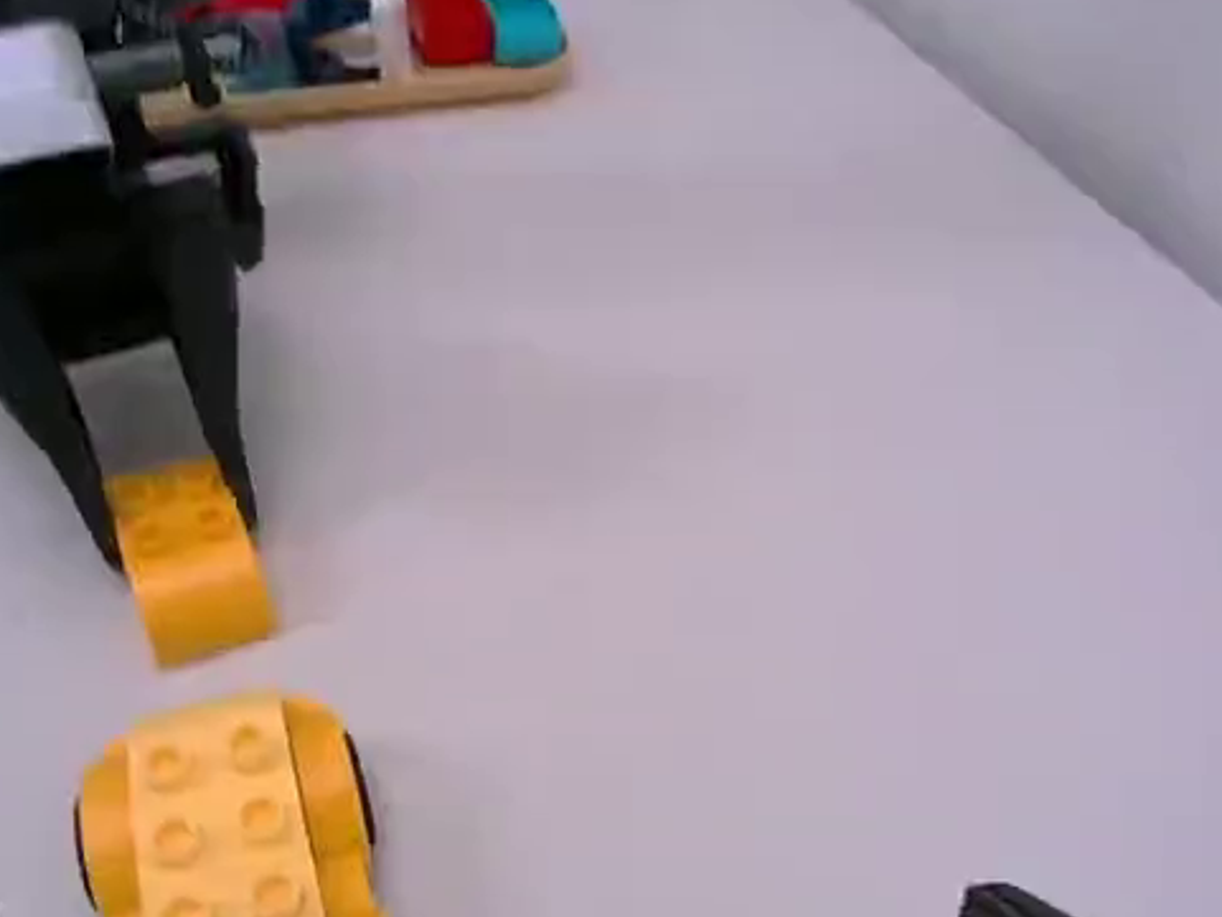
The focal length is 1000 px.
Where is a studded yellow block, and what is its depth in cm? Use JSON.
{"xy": [196, 577], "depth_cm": 25.2}
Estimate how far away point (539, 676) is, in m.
0.260
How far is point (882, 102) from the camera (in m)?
0.475
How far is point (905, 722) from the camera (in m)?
0.255
